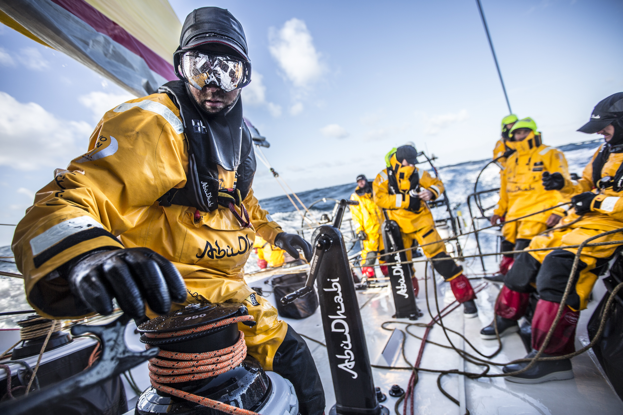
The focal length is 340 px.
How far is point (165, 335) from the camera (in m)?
0.690
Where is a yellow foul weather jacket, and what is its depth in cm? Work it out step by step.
Position in the image: (139, 218)
Edges: (55, 179), (286, 325)
Apparent span = √((286 - 55)² + (325 - 179)²) = 273 px
Physical span ≈ 65.3 cm
Distance = focal length · physical span / apparent span = 340 · 65.3 / 273 = 81.3 cm
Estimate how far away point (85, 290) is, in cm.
51.9
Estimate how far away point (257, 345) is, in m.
0.904
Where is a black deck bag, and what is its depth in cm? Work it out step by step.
Position in the image: (290, 287)
Edges: (283, 267), (304, 318)
Apparent span = √((304 - 283)² + (318 - 267)²) = 55 px
Physical span ≈ 41.7 cm
Distance = focal length · physical span / apparent span = 340 · 41.7 / 55 = 257.8 cm
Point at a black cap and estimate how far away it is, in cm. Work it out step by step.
Position in the image: (213, 32)
Edges: (182, 26), (246, 38)
Apparent span = √((246 - 182)² + (38 - 26)²) = 65 px
Physical span ≈ 18.8 cm
Distance = focal length · physical span / apparent span = 340 · 18.8 / 65 = 98.3 cm
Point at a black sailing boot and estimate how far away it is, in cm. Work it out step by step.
Position in the image: (540, 370)
Edges: (502, 371), (572, 368)
Apparent span = √((572 - 502)² + (371 - 368)²) = 70 px
Physical span ≈ 28.0 cm
Distance = focal length · physical span / apparent span = 340 · 28.0 / 70 = 136.0 cm
